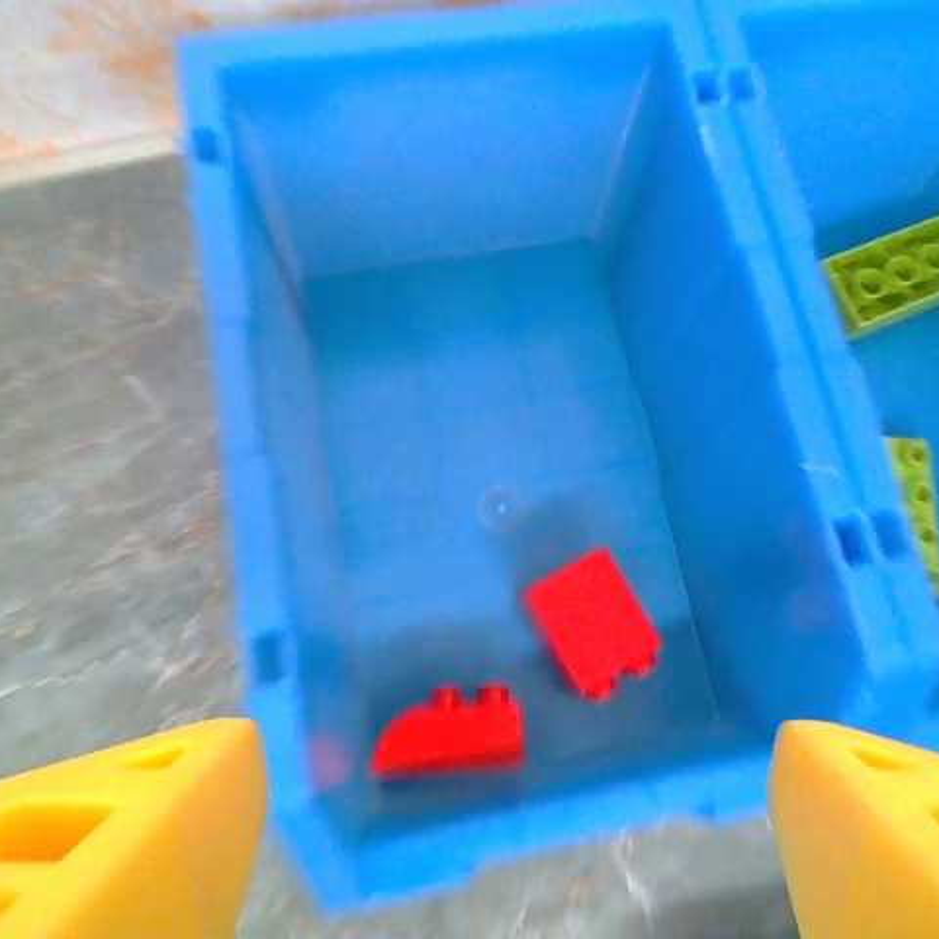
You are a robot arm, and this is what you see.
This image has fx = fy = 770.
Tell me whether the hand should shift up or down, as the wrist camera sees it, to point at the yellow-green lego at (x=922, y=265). Up.
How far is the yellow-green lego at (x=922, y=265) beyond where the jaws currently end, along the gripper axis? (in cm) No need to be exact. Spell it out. Twenty-five centimetres.
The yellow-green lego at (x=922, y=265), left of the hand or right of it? Right.
